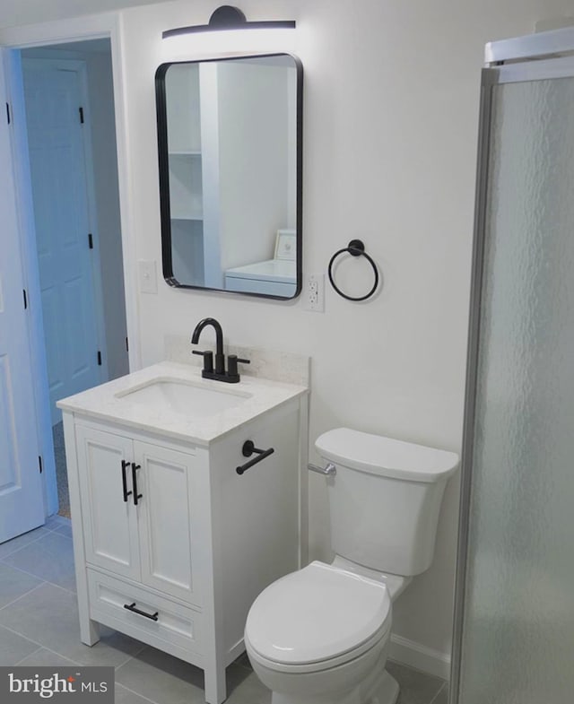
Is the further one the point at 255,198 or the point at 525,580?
the point at 255,198

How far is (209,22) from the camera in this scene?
2.49 m

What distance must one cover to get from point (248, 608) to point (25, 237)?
1.75 metres

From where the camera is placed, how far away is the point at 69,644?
8.71ft

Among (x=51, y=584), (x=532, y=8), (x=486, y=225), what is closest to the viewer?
(x=486, y=225)

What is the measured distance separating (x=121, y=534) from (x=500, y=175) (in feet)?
5.49

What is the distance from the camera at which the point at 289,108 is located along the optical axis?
8.00 ft

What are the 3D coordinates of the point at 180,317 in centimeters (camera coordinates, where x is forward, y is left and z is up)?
(287, 39, 13)

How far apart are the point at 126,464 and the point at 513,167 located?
149 cm

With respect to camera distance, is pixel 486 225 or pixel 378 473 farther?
pixel 378 473

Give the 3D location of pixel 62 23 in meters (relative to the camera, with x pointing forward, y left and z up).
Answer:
(2.86, 0.83, 1.21)

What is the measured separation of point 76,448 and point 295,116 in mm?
1268

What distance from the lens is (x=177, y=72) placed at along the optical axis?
2639mm

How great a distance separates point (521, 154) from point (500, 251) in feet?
0.57

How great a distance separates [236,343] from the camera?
9.03ft

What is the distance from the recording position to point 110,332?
4.64 metres

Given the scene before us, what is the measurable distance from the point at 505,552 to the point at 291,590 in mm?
816

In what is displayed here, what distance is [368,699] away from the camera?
2244mm

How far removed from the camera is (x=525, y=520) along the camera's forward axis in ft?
4.83

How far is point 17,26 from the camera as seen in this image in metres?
2.96

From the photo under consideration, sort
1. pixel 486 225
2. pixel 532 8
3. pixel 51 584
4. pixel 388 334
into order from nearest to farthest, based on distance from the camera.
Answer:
pixel 486 225 < pixel 532 8 < pixel 388 334 < pixel 51 584

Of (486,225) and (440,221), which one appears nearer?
(486,225)

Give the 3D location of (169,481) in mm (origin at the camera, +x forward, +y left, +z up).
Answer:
(2303, 347, -383)
